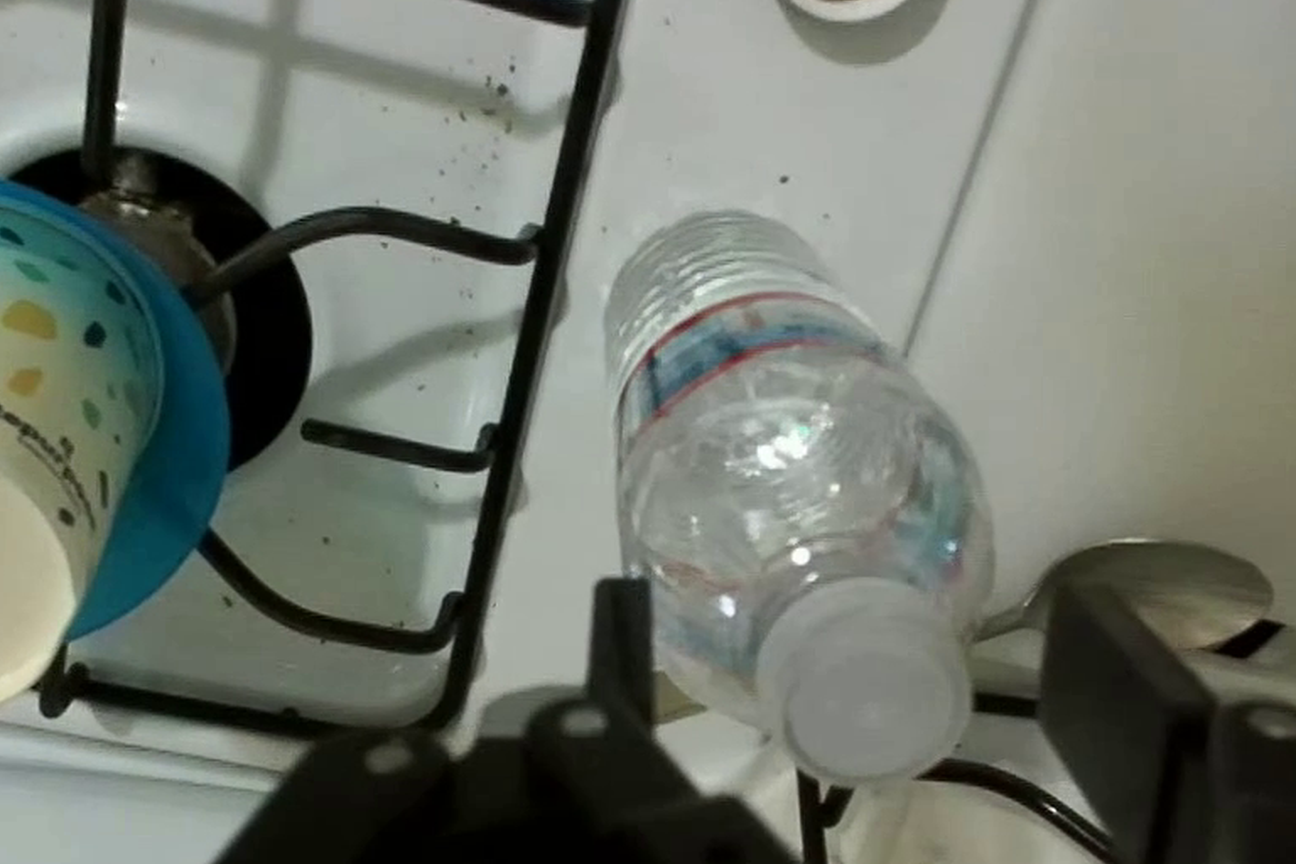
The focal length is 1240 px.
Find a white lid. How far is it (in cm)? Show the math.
Location: (861, 679)
Opposite edges: (819, 588), (912, 775)
Apparent size = √((912 − 819)² + (775 − 588)²) = 209 px
Real size ≈ 2.9 cm
Distance from the camera = focal length × real size / apparent size = 1240 × 2.9 / 209 = 17.2 cm
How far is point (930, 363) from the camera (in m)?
0.35
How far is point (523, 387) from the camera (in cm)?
35.1
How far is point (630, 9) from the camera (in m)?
0.31
